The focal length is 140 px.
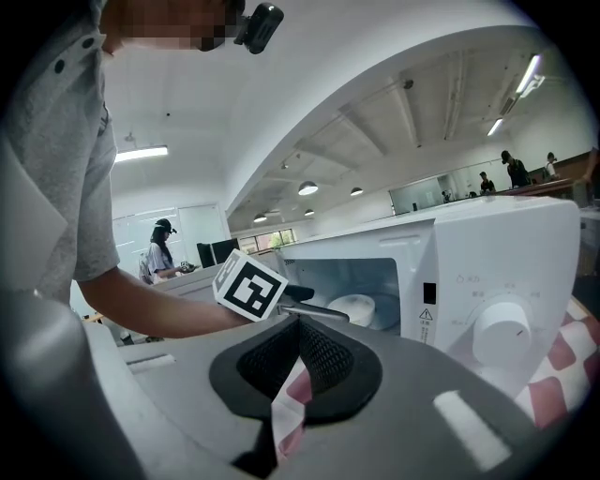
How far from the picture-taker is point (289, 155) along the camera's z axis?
346.2 cm

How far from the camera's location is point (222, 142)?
8.661ft

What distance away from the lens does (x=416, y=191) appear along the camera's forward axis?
4.591 metres

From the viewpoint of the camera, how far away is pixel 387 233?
12.4 centimetres

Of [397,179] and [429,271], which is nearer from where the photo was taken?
[429,271]

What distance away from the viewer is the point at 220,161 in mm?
2974

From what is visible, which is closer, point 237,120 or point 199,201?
point 237,120

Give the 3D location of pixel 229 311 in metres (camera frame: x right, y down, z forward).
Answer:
(-0.101, 0.100, 0.176)

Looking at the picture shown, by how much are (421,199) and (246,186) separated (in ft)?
20.382

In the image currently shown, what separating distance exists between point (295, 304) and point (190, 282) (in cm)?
25.3

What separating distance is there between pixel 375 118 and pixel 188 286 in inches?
189.66

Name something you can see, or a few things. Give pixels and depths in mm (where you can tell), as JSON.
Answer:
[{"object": "control dial", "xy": [502, 328]}, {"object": "bowl", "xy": [354, 307], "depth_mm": 267}]

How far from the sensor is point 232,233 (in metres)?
5.257

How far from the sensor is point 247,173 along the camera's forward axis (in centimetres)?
214.5

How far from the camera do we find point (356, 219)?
6156mm

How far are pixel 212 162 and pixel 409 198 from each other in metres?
6.981

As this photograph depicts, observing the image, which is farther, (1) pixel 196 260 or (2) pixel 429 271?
(1) pixel 196 260

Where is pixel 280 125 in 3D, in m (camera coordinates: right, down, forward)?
(-0.235, -1.365, 1.380)
